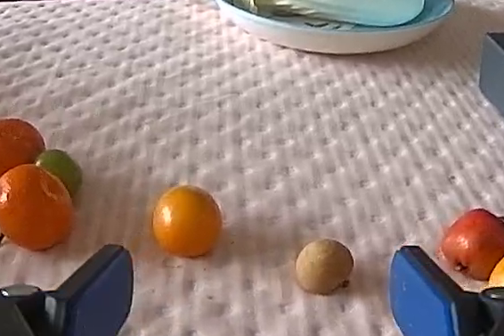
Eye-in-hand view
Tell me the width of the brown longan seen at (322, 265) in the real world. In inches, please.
Close to 1.0 in.
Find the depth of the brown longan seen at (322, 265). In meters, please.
Estimated at 0.274 m.
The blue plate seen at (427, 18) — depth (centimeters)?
It's about 53.1 cm away.
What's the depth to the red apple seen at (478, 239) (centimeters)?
That's 27.7 cm.
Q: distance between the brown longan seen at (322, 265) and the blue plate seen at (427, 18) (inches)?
The distance is about 12.3 in.
